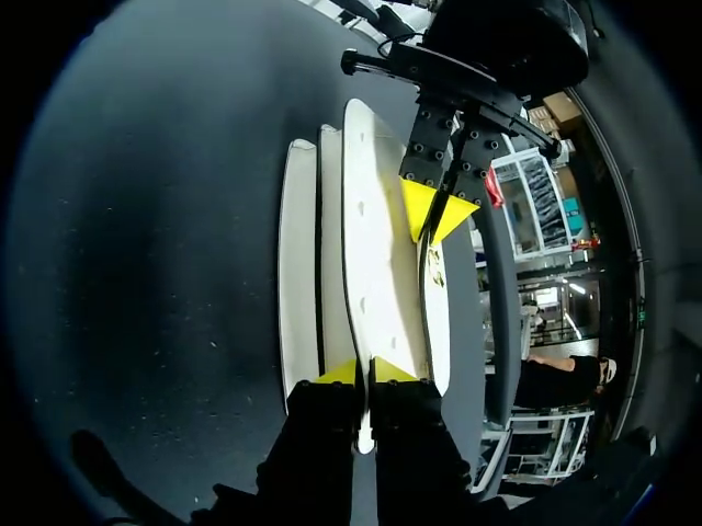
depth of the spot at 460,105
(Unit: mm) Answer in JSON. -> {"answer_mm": 99}
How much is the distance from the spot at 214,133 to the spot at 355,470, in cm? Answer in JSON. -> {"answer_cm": 27.2}
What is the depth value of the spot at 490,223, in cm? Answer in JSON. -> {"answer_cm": 86.7}
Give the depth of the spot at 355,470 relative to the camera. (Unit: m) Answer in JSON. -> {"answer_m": 0.141}
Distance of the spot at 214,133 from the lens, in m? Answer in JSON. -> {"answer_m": 0.104}
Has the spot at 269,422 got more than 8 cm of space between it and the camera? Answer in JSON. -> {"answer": true}
